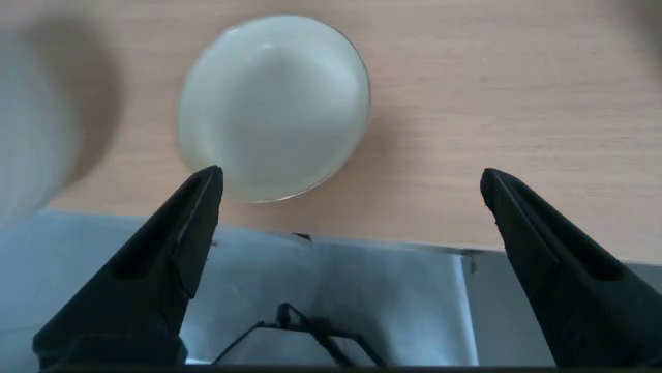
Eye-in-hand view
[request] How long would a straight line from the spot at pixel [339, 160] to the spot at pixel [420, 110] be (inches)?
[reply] My estimate is 2.7in.
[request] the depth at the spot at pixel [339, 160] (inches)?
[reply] It's 9.1in away.
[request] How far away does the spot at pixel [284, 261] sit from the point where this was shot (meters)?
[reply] Roughly 1.010m.
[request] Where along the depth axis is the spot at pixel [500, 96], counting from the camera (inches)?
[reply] Roughly 9.2in from the viewpoint.
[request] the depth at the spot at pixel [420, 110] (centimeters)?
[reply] The spot at pixel [420, 110] sits about 24.1cm away.
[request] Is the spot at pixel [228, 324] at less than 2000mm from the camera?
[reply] yes
